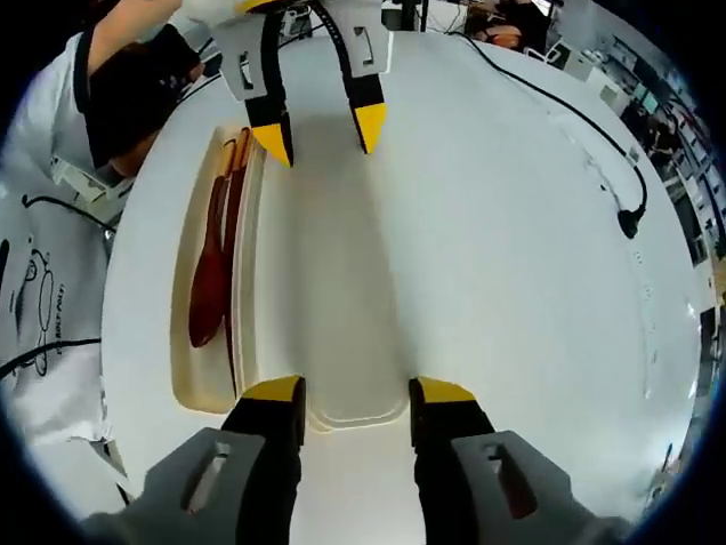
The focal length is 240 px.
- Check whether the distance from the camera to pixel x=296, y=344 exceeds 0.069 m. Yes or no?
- yes
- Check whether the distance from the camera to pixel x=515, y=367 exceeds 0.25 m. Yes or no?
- no
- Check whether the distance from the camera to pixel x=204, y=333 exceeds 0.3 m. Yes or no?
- no
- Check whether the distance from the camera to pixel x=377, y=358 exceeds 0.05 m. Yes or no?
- yes
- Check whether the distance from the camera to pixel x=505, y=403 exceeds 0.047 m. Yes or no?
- yes
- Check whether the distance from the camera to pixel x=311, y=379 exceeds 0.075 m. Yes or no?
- yes
